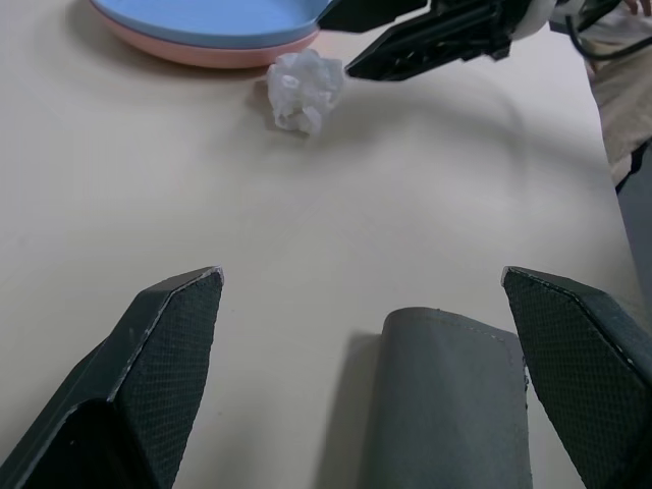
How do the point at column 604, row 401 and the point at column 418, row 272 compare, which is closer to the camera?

point at column 604, row 401

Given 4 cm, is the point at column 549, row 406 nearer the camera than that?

nope

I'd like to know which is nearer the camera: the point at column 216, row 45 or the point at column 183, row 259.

point at column 183, row 259

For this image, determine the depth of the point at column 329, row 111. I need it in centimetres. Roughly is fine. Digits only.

28

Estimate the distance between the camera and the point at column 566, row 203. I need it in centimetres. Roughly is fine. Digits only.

27

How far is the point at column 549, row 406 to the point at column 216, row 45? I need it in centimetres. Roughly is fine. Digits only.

29

